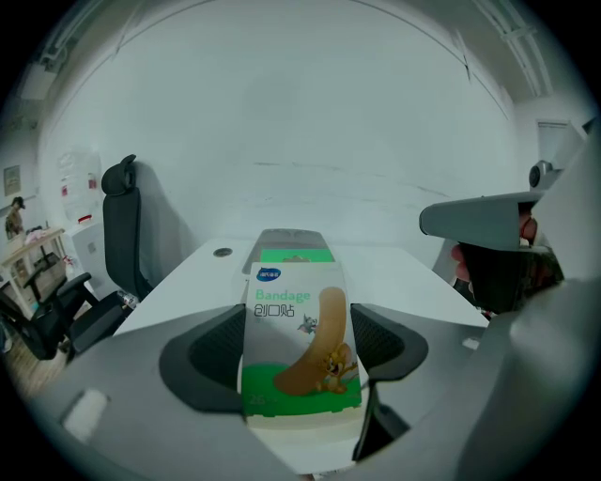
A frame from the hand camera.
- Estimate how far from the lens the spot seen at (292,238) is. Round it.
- Around 41 centimetres.
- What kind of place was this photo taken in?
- An indoor room like an office
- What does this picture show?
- A gripper holds a white and green box of bandages over a white table, with a black office chair and a plain white wall behind.
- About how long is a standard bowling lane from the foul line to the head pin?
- 60 feet, about 18.3 metres
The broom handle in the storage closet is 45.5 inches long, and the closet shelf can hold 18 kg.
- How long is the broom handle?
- 45.5 inches
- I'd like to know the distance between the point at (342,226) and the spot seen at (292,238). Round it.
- Around 28 centimetres.
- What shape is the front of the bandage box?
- Rectangular
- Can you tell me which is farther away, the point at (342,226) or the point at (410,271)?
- The point at (342,226).
